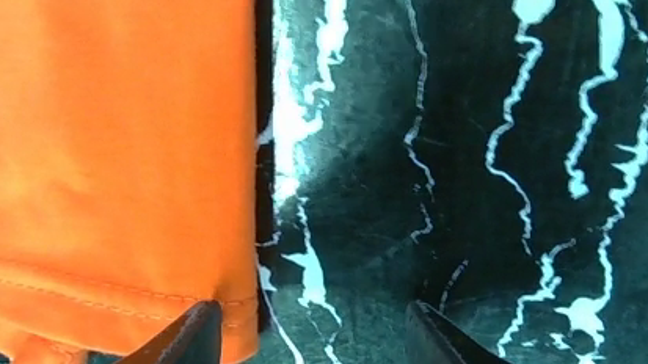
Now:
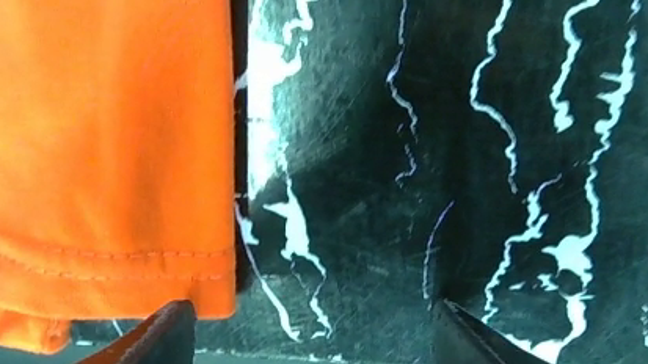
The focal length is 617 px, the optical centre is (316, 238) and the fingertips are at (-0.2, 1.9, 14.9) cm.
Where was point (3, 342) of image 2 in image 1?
out of view
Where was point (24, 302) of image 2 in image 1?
[43, 332]
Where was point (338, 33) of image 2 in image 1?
[358, 96]
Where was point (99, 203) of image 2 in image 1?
[119, 241]
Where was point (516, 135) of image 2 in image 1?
[531, 200]
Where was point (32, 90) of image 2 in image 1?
[59, 136]
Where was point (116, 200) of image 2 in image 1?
[137, 239]
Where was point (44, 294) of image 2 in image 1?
[63, 325]
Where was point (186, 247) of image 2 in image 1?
[205, 288]
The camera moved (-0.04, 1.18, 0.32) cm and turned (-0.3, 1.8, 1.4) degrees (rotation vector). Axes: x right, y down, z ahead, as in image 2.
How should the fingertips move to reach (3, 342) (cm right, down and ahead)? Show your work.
In image 1: out of view, so can't triangulate
Estimated depth ≈ 17.0 cm
Right of the camera = (x − centre x) × depth ÷ focal length = (3 − 316) × 17.0 ÷ 617 = -8.6 cm
Down from the camera = (y − centre y) × depth ÷ focal length = (342 − 238) × 17.0 ÷ 617 = 2.9 cm
From the fingertips = (right, down, depth) − fingertips = (-8.6, 2.9, 17.0) − (-0.2, 1.9, 14.9) = (-8.4, 1.0, 2.1) cm
Between the fingers? no
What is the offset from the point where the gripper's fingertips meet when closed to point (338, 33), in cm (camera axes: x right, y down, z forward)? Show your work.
In image 1: (358, 96)
Lens distortion: small
Corrected for the turn = (358, 96) rotated by (0.3, -1.8, -1.4) degrees = (335, 92)
Disparity in y = 92 − 33 = 59 px
Pixels from centre = 92 − 238 = -146 px
Depth = (focal length × move down − pixels from centre × move ahead) ÷ disparity = (617 × 1.18 − (-146) × 0.32) ÷ 59 = (728.06 − (-46.72)) ÷ 59 = 774.78 ÷ 59 = 13.1 cm
Right of the camera = (x − centre x) × depth ÷ focal length = (338 − 316) × 13.1 ÷ 617 = 0.5 cm
Down from the camera = (y − centre y) × depth ÷ focal length = (33 − 238) × 13.1 ÷ 617 = -4.4 cm
From the fingertips = (right, down, depth) − fingertips = (0.5, -4.4, 13.1) − (-0.2, 1.9, 14.9) = (0.7, -6.3, -1.8) cm
Between the fingers? no
